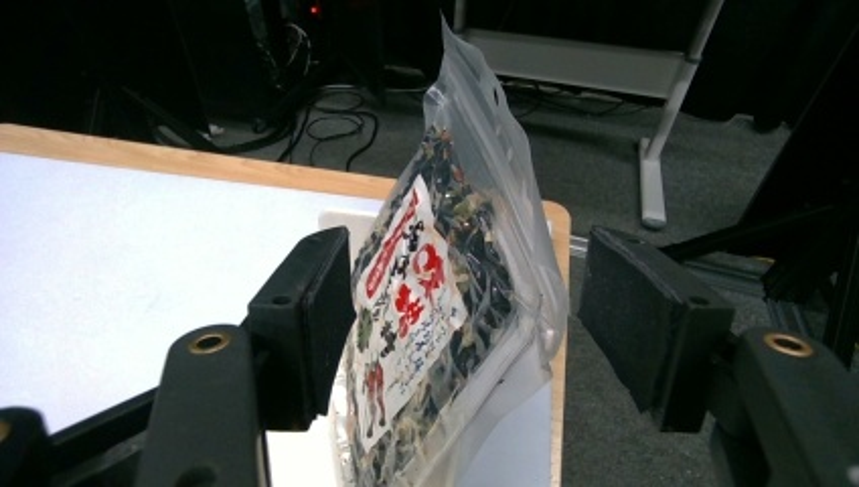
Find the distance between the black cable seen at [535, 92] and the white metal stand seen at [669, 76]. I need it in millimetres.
622
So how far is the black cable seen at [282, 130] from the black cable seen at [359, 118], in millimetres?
303
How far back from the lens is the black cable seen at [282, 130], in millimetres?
1701
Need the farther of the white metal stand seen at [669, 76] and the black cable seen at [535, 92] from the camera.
black cable
